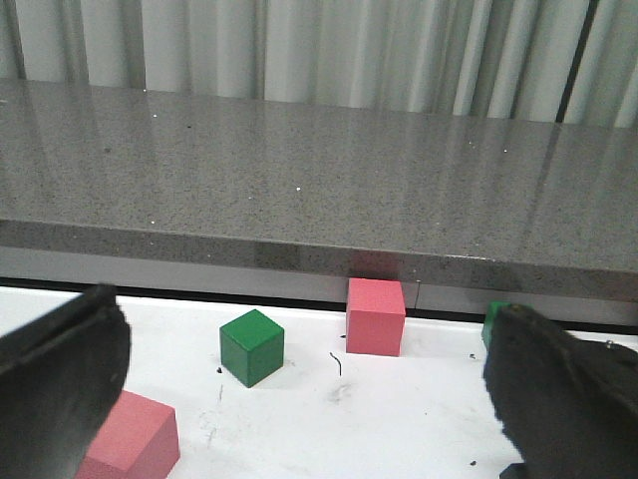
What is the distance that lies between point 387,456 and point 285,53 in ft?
2.807

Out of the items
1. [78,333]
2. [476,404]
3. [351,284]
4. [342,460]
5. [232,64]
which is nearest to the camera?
[78,333]

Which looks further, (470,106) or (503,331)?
(470,106)

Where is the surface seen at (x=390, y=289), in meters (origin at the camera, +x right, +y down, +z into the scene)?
(0.079, 0.081, 0.549)

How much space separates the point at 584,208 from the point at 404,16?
57.9 cm

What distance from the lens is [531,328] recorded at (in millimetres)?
80

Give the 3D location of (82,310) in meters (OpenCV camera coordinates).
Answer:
(-0.037, 0.015, 0.077)

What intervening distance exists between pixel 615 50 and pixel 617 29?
0.043m

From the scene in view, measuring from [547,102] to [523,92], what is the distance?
56mm

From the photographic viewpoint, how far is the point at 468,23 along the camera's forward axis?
1.048m

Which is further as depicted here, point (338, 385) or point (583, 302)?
point (583, 302)

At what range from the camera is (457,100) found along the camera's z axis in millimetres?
1113

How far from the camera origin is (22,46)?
109.6 cm

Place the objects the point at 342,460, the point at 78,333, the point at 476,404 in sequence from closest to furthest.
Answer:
the point at 78,333 → the point at 342,460 → the point at 476,404

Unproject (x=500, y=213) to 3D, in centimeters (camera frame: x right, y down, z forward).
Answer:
(24.5, -0.6, 66.4)

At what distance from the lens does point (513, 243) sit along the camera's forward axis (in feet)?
1.938

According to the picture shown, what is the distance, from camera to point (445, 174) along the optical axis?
30.76 inches

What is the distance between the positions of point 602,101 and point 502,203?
61.5 cm

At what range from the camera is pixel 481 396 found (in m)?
0.498

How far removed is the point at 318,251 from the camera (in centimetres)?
56.5

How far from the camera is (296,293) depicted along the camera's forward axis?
604 mm

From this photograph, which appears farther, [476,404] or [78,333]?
[476,404]

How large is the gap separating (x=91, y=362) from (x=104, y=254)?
1.817 ft
